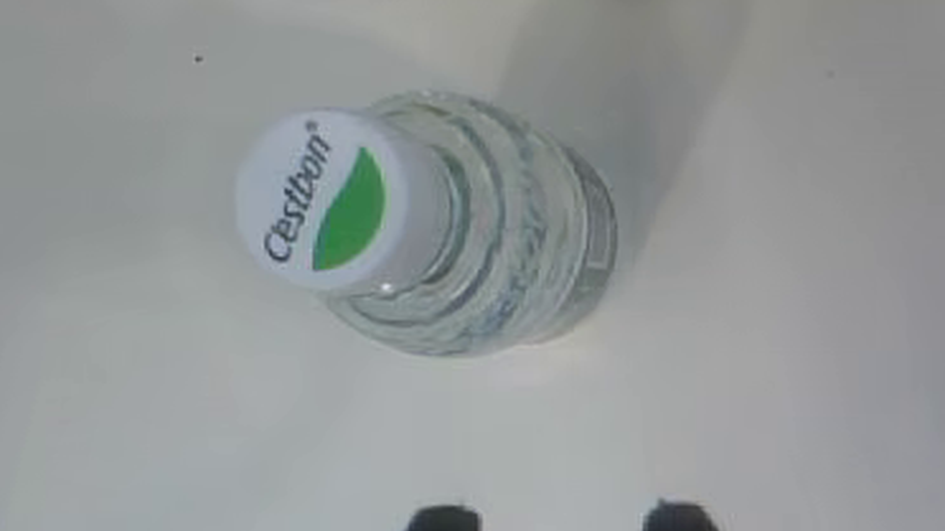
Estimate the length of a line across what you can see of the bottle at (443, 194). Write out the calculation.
Real size ≈ 5.6 cm
Edge pixels: (361, 329), (496, 108)
Size in pixels = √((496 − 361)² + (329 − 108)²) = 259 px
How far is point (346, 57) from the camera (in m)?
0.397
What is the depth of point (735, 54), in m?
0.370
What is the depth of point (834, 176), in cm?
36.4
